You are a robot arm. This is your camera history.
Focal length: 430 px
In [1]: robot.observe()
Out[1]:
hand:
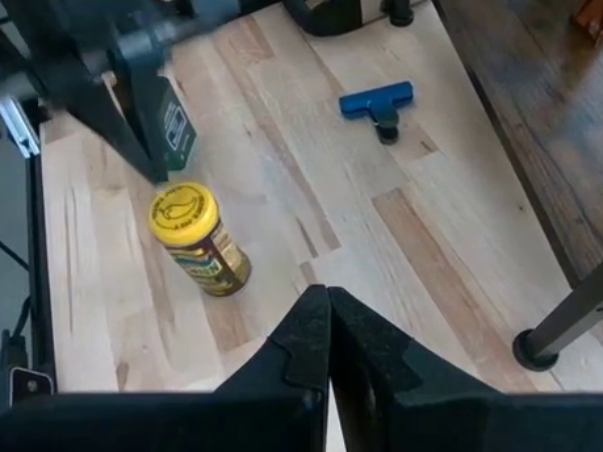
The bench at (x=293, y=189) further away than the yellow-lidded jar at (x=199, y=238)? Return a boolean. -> true
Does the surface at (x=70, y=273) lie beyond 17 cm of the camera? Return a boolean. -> true
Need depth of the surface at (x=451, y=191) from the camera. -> 39.5 cm
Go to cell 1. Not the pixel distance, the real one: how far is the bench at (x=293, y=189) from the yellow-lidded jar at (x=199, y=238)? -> 15.3 cm
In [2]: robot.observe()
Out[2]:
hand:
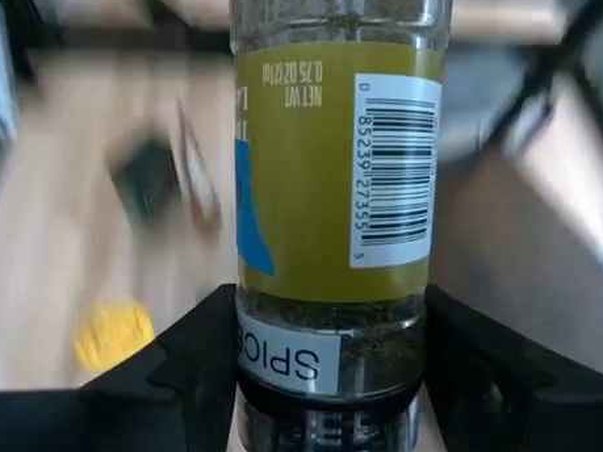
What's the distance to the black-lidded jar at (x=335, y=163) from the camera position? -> 7.2 cm
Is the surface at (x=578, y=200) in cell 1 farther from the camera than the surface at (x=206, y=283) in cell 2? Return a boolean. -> false
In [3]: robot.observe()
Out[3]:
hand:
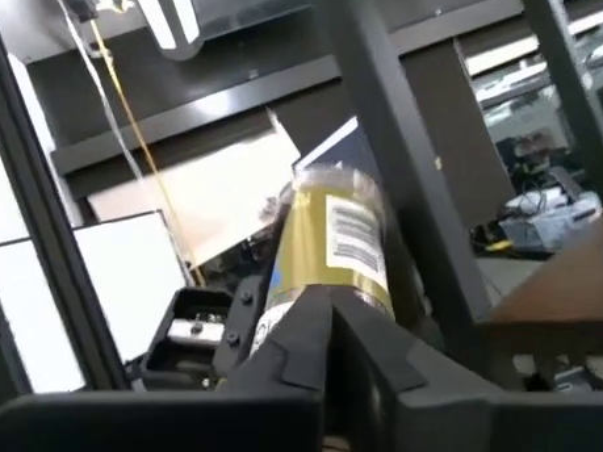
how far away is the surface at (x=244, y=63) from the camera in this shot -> 351.9 cm
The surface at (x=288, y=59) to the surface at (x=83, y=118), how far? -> 175.8 cm
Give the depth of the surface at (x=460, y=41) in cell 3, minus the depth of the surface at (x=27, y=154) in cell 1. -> 310.1 cm
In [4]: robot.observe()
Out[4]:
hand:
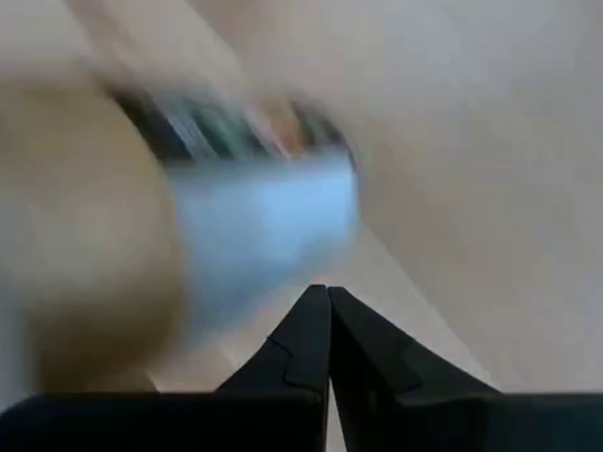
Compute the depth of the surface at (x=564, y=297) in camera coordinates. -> 12.1 cm
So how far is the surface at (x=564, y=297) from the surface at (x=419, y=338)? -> 4.4 cm
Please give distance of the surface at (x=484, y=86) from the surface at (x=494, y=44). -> 1.1 cm
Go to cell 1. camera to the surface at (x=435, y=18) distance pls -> 52.5 cm
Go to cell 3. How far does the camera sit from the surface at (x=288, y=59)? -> 354.3 cm
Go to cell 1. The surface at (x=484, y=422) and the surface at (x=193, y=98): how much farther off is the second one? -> 48.2 cm
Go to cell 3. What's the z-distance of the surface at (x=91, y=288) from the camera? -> 46.0 cm
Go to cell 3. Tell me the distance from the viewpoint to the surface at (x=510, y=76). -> 364.9 cm
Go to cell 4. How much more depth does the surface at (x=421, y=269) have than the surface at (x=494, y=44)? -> 2.3 cm
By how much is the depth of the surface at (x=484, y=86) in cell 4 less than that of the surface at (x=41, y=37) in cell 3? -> 314.2 cm
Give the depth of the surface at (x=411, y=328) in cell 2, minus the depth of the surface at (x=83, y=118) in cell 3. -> -334.4 cm
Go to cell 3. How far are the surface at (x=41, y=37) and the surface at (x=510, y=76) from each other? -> 383.6 cm
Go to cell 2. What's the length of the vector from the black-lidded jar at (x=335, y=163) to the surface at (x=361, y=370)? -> 3.8 cm
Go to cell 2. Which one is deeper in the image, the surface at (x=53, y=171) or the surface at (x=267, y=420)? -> the surface at (x=53, y=171)
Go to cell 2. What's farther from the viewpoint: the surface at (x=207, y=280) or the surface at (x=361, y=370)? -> the surface at (x=207, y=280)
